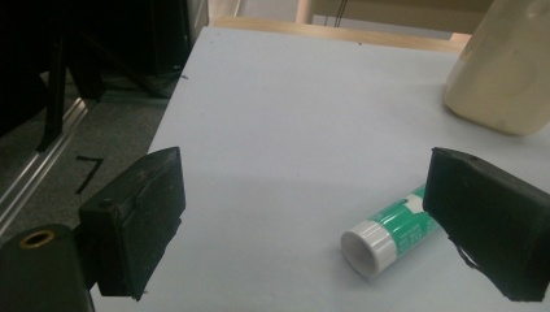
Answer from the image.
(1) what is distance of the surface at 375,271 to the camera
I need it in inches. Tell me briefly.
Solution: From the viewpoint of this photo, the surface at 375,271 is 5.5 in away.
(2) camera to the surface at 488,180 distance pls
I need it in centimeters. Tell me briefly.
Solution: The z-distance from the camera to the surface at 488,180 is 7.3 cm.
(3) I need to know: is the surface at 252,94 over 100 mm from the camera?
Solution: Yes.
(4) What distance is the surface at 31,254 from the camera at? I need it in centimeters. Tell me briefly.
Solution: From the lens, the surface at 31,254 is about 5.3 cm away.
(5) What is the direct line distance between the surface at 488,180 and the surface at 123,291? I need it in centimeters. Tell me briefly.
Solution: Taking depth into account, the surface at 488,180 and the surface at 123,291 are 9.4 cm apart.
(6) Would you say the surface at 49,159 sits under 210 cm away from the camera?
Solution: Yes.
